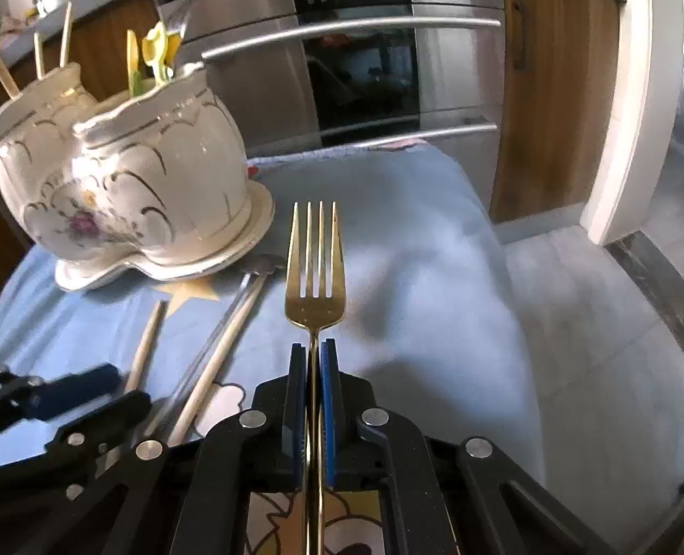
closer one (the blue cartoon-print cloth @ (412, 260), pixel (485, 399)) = Pixel (485, 399).
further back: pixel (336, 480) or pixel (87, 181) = Pixel (87, 181).
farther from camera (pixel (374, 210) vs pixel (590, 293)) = Pixel (590, 293).
